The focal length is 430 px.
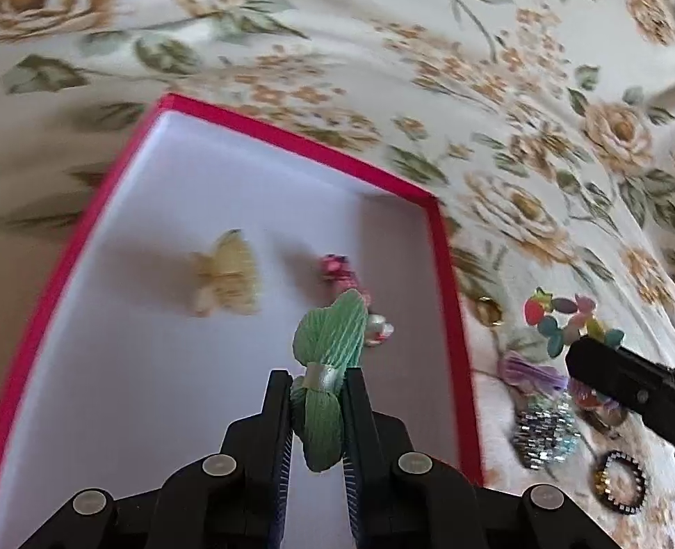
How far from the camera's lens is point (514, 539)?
0.205ft

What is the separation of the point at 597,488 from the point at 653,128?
26.53 inches

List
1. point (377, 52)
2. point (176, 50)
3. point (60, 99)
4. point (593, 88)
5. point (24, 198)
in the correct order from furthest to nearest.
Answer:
1. point (593, 88)
2. point (377, 52)
3. point (176, 50)
4. point (60, 99)
5. point (24, 198)

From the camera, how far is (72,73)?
277 millimetres

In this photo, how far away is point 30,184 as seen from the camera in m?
0.202

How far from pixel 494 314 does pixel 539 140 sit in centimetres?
35.8

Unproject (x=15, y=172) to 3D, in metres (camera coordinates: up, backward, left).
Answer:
(0.064, -0.204, 0.198)

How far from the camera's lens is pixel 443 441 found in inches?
8.54

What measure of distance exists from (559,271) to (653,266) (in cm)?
32.4

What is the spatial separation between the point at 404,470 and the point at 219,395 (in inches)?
5.06

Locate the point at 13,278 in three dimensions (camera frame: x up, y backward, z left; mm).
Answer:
(-2, -168, 161)

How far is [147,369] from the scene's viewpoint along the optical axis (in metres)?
0.175

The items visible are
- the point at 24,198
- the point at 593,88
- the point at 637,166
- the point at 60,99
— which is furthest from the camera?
the point at 637,166

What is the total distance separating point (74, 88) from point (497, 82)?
0.522 metres

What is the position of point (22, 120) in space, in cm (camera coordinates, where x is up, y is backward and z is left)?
(11.0, -22.8, 22.1)

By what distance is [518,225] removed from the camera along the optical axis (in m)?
0.383

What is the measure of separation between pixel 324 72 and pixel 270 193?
20.0 centimetres

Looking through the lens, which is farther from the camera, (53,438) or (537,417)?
(537,417)

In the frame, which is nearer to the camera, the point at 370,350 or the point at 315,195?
the point at 370,350

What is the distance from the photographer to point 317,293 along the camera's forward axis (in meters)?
0.245

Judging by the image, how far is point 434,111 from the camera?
44.8 cm

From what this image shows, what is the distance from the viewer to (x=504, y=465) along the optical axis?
0.226 meters

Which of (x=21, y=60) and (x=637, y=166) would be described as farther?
(x=637, y=166)
